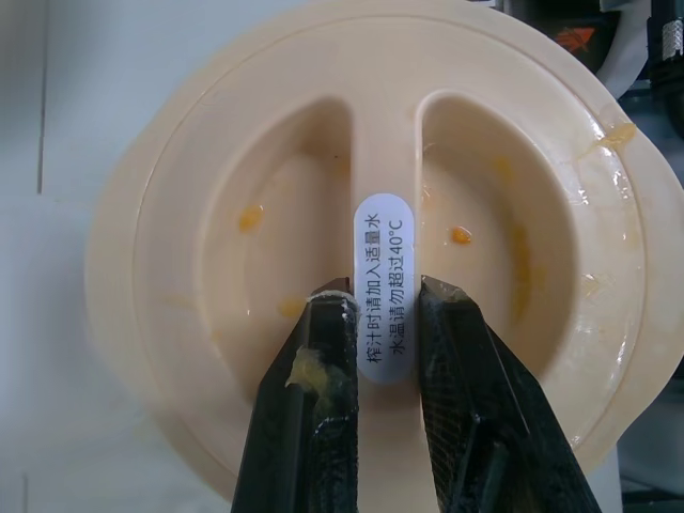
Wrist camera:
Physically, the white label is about 4.2 centimeters in length.
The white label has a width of 1.3 centimeters.
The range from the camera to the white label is 9.5 centimeters.
